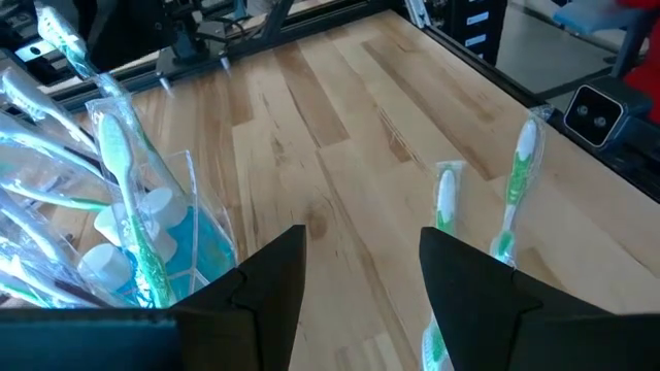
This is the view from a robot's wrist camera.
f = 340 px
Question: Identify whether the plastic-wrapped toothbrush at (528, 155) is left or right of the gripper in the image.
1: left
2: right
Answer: 2

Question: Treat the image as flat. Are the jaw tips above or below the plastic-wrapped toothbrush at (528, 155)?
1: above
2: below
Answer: 2

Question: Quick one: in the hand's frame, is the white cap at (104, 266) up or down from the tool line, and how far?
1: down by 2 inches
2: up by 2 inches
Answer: 1

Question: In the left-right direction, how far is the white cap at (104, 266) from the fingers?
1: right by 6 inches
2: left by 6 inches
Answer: 2

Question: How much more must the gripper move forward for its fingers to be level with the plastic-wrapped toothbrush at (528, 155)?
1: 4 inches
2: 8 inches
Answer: 2

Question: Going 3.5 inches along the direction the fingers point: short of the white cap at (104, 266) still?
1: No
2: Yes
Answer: 1

